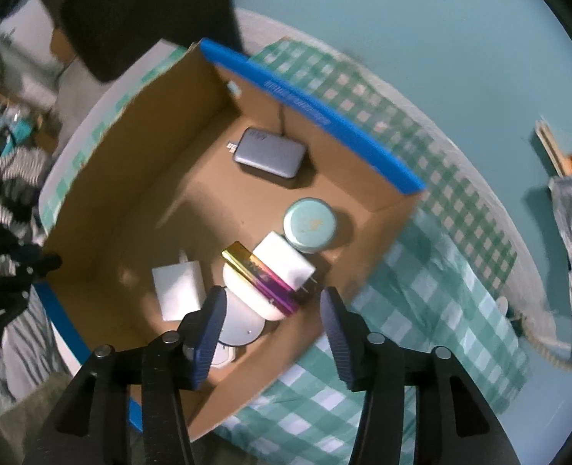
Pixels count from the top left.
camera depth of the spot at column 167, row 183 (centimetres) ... 25.2
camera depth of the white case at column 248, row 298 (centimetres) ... 19.6
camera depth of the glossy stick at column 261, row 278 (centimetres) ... 19.2
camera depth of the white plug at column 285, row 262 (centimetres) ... 19.6
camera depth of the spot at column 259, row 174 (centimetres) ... 23.8
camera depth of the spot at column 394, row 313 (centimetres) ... 24.0
